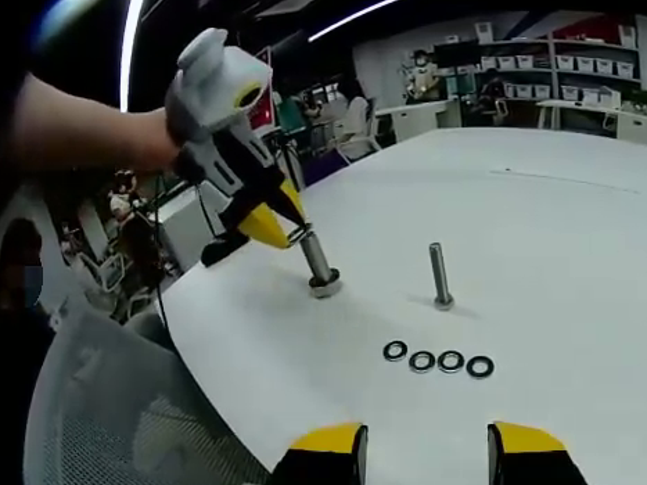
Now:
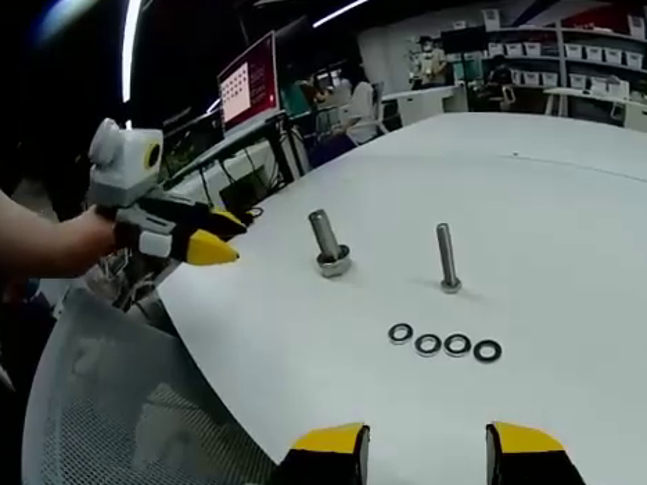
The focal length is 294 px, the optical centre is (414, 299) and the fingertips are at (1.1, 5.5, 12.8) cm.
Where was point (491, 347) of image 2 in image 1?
[483, 362]
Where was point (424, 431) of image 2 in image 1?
[420, 443]
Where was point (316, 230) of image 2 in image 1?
[307, 252]
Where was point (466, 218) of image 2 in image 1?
[458, 235]
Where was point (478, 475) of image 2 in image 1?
[478, 481]
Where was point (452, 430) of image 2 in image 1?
[448, 441]
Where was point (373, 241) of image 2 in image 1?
[366, 260]
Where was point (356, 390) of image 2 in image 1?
[352, 404]
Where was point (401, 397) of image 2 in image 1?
[396, 411]
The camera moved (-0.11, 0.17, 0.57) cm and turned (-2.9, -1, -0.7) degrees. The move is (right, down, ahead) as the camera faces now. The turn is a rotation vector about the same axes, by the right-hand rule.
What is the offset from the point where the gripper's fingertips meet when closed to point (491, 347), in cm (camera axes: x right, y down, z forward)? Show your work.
In image 1: (483, 362)
Lens distortion: small
Corrected for the turn = (483, 362) rotated by (2.9, 1, 0.7) degrees = (487, 348)
Shift in x = 487 - 491 = -4 px, too small to triangulate
Depth by eye: about 19.6 cm
Right of the camera: about 5.3 cm
Down from the camera: about 3.3 cm
From the fingertips = (right, down, depth) - fingertips = (5.3, 3.3, 19.6) - (1.1, 5.5, 12.8) = (4.2, -2.2, 6.8) cm
Would the fingertips close on that exact spot? no
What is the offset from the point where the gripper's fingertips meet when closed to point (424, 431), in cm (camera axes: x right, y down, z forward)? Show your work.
In image 1: (420, 443)
Lens distortion: small
Corrected for the turn = (420, 443) rotated by (2.9, 1, 0.7) degrees = (423, 425)
Shift in y = 425 - 431 = -6 px, too small to triangulate
Depth by eye: about 16.1 cm
Right of the camera: about 0.6 cm
Down from the camera: about 7.8 cm
From the fingertips = (right, down, depth) - fingertips = (0.6, 7.8, 16.1) - (1.1, 5.5, 12.8) = (-0.5, 2.3, 3.3) cm
Would the fingertips close on that exact spot? no
